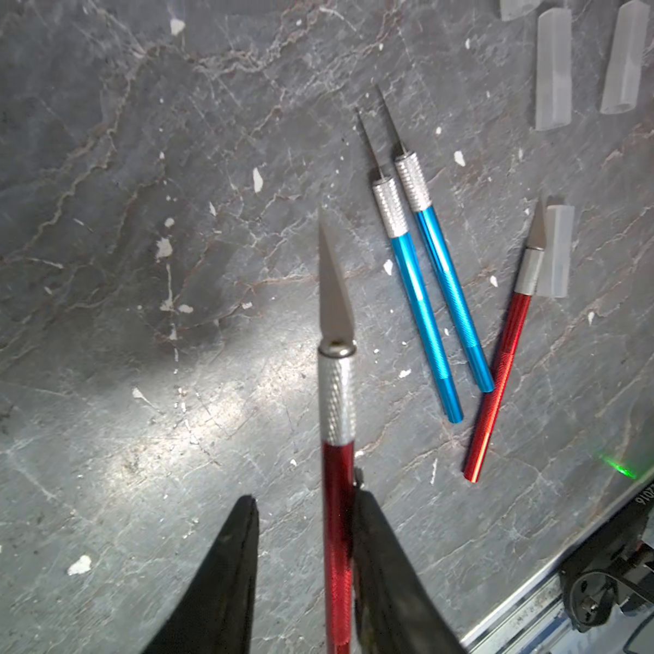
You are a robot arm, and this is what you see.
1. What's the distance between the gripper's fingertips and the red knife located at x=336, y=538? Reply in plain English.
That's about 15 mm.
